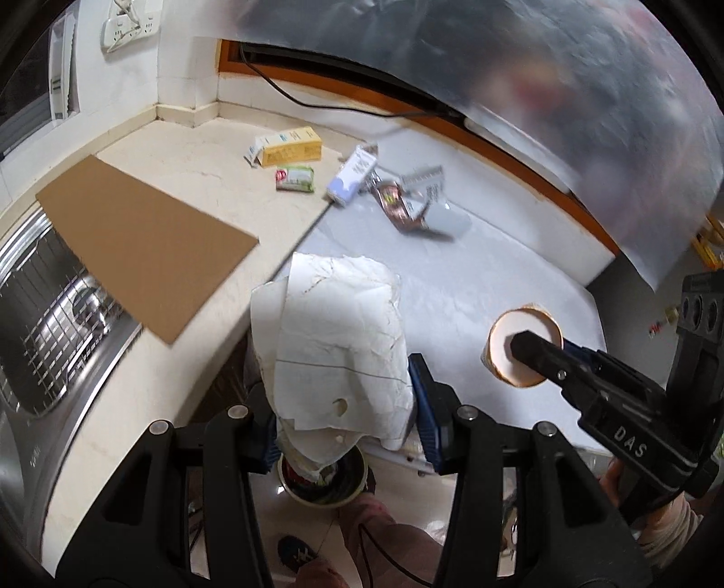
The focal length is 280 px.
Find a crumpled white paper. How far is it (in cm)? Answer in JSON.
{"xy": [335, 343], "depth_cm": 8.9}
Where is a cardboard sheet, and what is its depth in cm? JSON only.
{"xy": [140, 239], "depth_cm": 27.8}
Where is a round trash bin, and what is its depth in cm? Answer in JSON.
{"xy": [324, 484], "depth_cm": 67.4}
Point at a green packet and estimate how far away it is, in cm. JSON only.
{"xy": [297, 179], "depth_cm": 40.5}
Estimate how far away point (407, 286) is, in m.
0.357
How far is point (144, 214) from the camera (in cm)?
30.2
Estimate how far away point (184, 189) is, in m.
0.356
